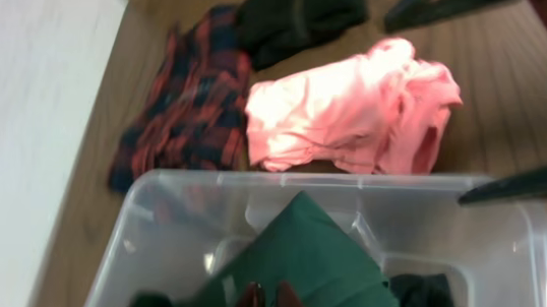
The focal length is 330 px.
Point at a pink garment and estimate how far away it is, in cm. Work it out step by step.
Location: (356, 113)
Edge pixels: (246, 106), (447, 106)
Size in pixels = 447 - 246 = 201 px
Physical size ≈ 20.8 cm
Distance from the camera = focal length * physical size / size in pixels = 330 * 20.8 / 201 = 34.1 cm
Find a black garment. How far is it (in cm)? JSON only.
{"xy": [284, 23], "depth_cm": 43.2}
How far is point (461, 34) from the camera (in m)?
0.366
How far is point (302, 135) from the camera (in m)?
0.343
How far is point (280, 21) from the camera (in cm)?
43.5
